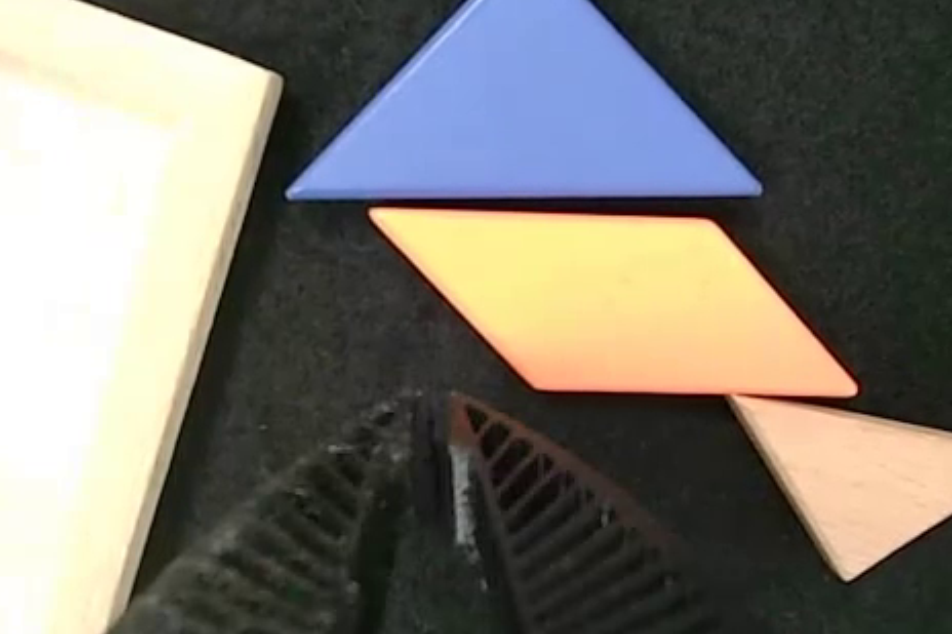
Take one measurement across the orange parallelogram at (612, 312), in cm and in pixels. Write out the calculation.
True span ≈ 2.6 cm
Edge pixels: (610, 391), (616, 216)
Apparent span = √((616 - 610)² + (391 - 216)²) = 175 px
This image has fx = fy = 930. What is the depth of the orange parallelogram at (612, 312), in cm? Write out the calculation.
Distance from the camera = focal length · true span / apparent span = 930 · 2.6 / 175 = 13.8 cm
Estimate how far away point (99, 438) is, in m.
0.140
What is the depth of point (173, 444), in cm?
14.1
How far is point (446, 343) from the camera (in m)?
0.143
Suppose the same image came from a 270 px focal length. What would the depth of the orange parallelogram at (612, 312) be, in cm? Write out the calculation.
Distance from the camera = focal length · true span / apparent span = 270 · 2.6 / 175 = 4.0 cm
